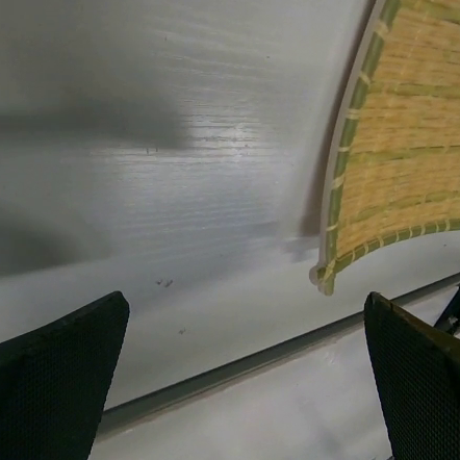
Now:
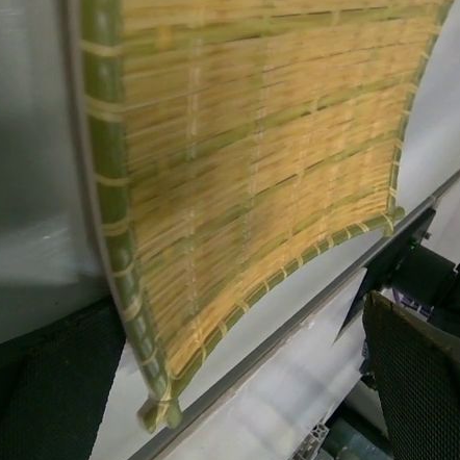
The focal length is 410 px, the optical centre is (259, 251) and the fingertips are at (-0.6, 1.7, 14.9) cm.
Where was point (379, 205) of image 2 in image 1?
out of view
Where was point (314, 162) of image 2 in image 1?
[456, 144]
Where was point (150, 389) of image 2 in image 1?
[324, 255]
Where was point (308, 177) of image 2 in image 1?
[449, 155]
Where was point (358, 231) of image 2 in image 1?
out of view
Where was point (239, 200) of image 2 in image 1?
[407, 145]
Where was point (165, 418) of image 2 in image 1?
[327, 281]
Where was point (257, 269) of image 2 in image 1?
[396, 215]
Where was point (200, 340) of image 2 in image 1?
[353, 245]
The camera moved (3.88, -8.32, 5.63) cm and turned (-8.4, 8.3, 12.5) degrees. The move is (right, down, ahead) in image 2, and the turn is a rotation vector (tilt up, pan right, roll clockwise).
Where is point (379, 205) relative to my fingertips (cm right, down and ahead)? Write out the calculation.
Same point in image 1: out of view, so can't triangulate
Depth ≈ 27.2 cm
Right of the camera = (x − centre x) × depth ÷ focal length = (379 − 259) × 27.2 ÷ 410 = 8.0 cm
Down from the camera = (y − centre y) × depth ÷ focal length = (205 − 251) × 27.2 ÷ 410 = -3.1 cm
From the fingertips = (right, down, depth) − fingertips = (8.0, -3.1, 27.2) − (-0.6, 1.7, 14.9) = (8.6, -4.8, 12.3) cm
Would closing now pinch that exact spot? no
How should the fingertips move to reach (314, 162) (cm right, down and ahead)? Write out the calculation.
Same point in image 1: (456, 144)
Lens distortion: small
Corrected for the turn = (456, 144) rotated by (8.4, -8.3, -12.5) degrees = (363, 50)
Disparity in y = 50 − 162 = -112 px
Pixels from centre = 50 − 251 = -201 px
Depth = (focal length × move down − pixels from centre × move ahead) ÷ disparity = (410 × (-8.32) − (-201) × 5.63) ÷ (-112) = (-3411.2 − (-1131.63)) ÷ (-112) = -2279.57 ÷ (-112) = 20.4 cm
Right of the camera = (x − centre x) × depth ÷ focal length = (314 − 259) × 20.4 ÷ 410 = 2.7 cm
Down from the camera = (y − centre y) × depth ÷ focal length = (162 − 251) × 20.4 ÷ 410 = -4.4 cm
From the fingertips = (right, down, depth) − fingertips = (2.7, -4.4, 20.4) − (-0.6, 1.7, 14.9) = (3.3, -6.1, 5.5) cm
Would closing now pinch that exact spot? no
